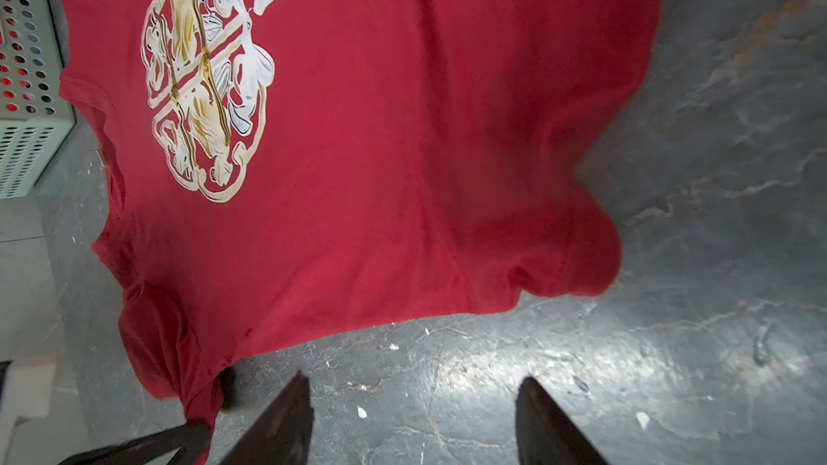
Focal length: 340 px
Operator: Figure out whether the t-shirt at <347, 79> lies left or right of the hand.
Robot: Relative to the end effector, the t-shirt at <347, 79> falls on the left.
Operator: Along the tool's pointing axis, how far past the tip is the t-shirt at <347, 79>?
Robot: The approach depth from the fingertips to the t-shirt at <347, 79> is about 0.139 m.
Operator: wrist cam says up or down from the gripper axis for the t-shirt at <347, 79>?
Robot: Seen from the hand camera, aiming at the t-shirt at <347, 79> calls for a shift up.
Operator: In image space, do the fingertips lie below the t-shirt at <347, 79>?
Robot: Yes.
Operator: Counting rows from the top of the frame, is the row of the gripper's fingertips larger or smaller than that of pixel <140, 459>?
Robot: The row number is smaller for the gripper's fingertips.
